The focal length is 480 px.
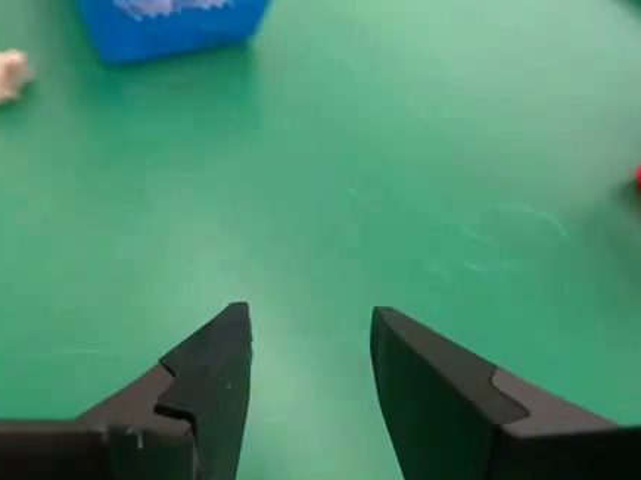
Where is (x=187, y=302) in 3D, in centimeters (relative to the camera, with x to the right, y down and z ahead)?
(-5.4, 2.5, 18.8)

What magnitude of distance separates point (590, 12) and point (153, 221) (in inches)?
15.52

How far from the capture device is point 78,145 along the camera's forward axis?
0.727 ft

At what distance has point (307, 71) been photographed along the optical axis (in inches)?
11.49

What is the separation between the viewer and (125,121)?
237 millimetres

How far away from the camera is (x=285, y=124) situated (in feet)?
0.86

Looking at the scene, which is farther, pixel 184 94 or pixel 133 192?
pixel 184 94

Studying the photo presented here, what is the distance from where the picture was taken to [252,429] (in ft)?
0.54

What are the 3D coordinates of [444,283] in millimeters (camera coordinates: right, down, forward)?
(54, 20, 220)

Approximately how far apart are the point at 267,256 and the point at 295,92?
118mm

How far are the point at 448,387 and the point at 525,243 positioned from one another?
19.2 centimetres

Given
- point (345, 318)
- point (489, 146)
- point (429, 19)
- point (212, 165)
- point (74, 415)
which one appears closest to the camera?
point (74, 415)

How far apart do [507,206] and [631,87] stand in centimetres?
17.5

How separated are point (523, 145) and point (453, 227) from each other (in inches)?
3.39

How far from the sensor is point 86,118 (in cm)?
23.1

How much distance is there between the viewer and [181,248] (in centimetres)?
20.5

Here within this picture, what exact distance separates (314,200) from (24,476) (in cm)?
20.5

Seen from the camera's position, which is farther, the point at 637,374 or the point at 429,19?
the point at 429,19

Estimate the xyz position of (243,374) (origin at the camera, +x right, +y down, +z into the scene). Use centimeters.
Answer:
(-1.5, 2.5, 8.8)

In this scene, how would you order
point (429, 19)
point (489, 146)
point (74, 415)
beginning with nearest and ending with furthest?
point (74, 415) < point (489, 146) < point (429, 19)

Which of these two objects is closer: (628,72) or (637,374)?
(637,374)

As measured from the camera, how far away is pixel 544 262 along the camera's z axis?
0.24 metres

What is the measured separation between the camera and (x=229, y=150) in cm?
24.2
